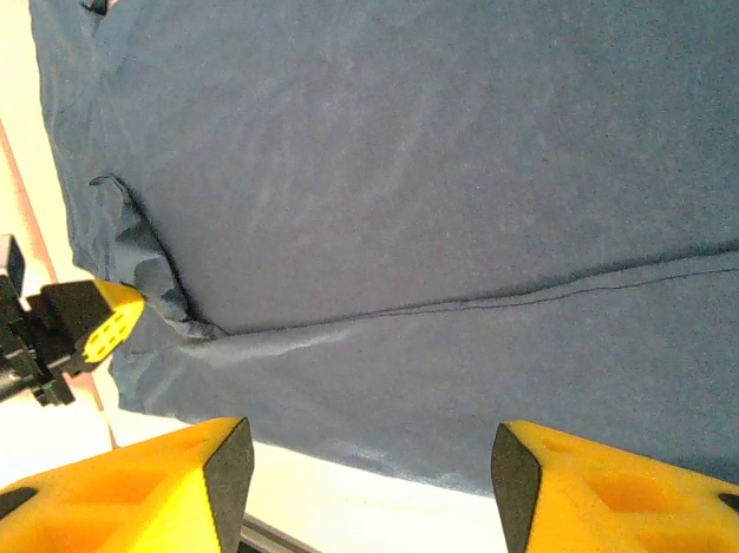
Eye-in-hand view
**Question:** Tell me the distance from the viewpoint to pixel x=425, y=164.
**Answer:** That's 0.209 m.

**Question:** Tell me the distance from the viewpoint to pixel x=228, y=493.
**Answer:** That's 0.080 m.

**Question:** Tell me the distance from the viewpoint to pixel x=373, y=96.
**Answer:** That's 0.217 m.

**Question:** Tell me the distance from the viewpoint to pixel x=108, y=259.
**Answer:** That's 0.492 m.

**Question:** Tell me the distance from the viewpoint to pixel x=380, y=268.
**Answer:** That's 0.245 m.

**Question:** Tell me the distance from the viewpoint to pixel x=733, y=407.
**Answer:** That's 0.158 m.

